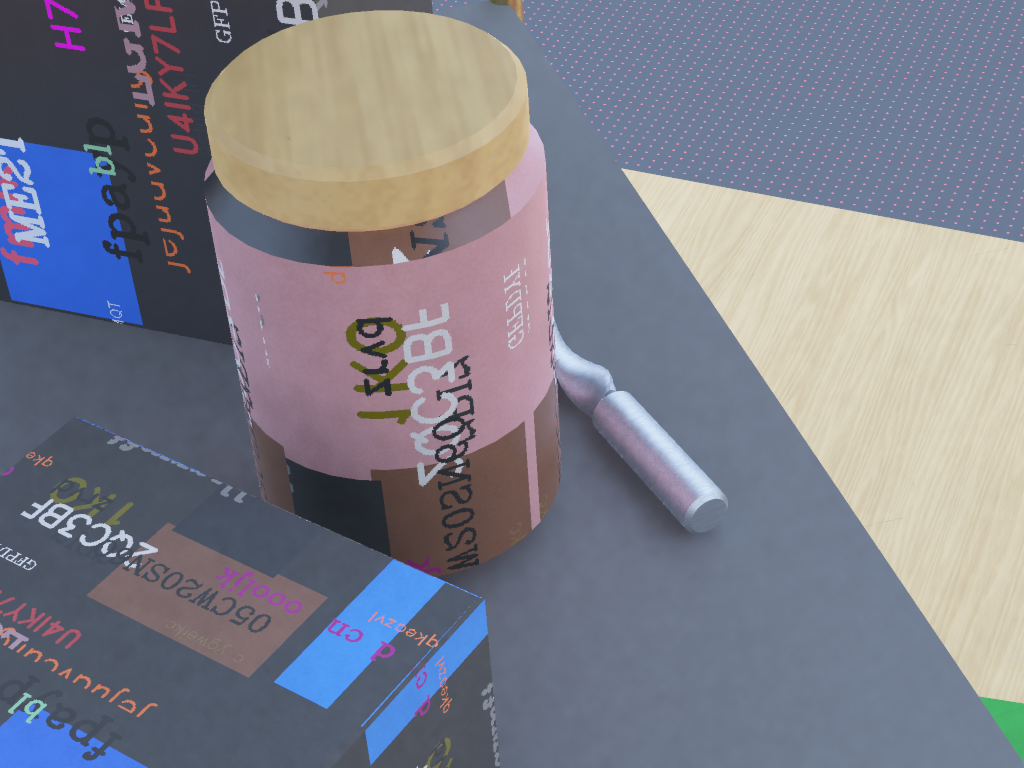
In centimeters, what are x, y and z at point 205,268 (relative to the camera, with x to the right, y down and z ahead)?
(-8.0, -3.0, 49.3)

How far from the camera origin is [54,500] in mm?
372

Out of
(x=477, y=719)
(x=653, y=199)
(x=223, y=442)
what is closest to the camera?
(x=477, y=719)

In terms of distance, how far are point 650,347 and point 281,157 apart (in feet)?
0.515

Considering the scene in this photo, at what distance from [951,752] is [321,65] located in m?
0.192

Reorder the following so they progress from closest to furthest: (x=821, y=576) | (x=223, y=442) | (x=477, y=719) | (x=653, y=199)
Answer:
(x=477, y=719), (x=821, y=576), (x=223, y=442), (x=653, y=199)

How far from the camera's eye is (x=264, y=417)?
415 millimetres

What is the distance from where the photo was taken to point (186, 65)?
453 millimetres

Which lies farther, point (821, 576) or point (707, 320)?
point (707, 320)

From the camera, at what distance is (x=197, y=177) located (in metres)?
0.474

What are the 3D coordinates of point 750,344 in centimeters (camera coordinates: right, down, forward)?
(12.2, -2.0, 96.8)

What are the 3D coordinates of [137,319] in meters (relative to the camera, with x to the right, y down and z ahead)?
(-0.102, -0.017, 0.514)

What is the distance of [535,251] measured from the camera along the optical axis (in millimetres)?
398

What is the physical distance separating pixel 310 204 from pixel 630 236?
184mm

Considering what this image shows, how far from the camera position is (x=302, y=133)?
0.375m

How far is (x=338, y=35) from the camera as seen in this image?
0.405m

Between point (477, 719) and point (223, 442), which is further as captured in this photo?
point (223, 442)

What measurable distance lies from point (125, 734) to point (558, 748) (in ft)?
0.346

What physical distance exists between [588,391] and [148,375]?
11.8 centimetres

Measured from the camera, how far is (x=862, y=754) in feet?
1.281

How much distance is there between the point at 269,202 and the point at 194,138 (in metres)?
0.101

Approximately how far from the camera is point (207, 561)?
0.356 metres

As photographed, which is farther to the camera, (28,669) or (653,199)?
(653,199)
